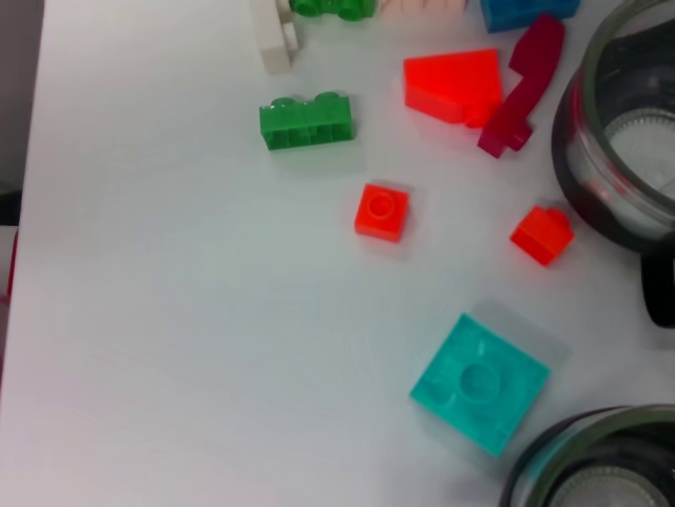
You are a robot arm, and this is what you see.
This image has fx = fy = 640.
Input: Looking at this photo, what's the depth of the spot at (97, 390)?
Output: Looks like 21.5 cm.
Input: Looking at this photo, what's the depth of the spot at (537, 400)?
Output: Looks like 20.5 cm.
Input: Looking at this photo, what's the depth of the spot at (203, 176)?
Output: Looks like 23.2 cm.
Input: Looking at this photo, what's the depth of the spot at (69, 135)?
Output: Looks like 24.0 cm.
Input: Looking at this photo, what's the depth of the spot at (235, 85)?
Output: Looks like 24.0 cm.
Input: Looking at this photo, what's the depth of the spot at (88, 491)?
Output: Looks like 20.7 cm.
